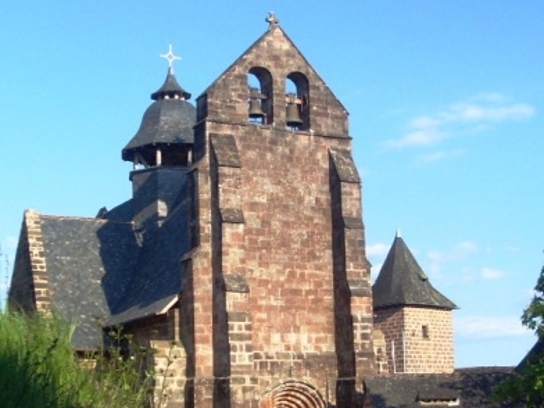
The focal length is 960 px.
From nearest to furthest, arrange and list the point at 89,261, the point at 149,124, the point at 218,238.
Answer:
the point at 218,238 < the point at 89,261 < the point at 149,124

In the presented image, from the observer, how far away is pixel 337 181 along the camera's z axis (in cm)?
2621

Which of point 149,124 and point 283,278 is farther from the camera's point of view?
point 149,124

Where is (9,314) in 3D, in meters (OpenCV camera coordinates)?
(-2.79, 1.17, 10.29)

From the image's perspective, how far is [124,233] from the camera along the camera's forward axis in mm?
31999

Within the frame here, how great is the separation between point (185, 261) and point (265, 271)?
85.4 inches

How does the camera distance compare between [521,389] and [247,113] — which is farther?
[247,113]

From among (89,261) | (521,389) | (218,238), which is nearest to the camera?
(521,389)

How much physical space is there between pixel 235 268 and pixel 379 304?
1613cm

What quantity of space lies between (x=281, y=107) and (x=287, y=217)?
124 inches

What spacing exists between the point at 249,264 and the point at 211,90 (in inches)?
187

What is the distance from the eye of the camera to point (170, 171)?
34.9 meters

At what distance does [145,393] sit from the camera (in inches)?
529

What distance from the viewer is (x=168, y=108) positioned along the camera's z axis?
38.6 metres

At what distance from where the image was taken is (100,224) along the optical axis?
106 ft

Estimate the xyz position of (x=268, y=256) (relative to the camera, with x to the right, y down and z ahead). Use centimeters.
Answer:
(-9, 138, 2553)

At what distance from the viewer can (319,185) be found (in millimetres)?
26446

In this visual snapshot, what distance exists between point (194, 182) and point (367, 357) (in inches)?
250

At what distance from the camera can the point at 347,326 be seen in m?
25.2

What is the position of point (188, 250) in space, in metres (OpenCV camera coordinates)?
(-2.22, 1.23, 25.55)

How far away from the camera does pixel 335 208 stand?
26.3 meters

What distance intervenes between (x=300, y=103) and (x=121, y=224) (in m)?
8.57
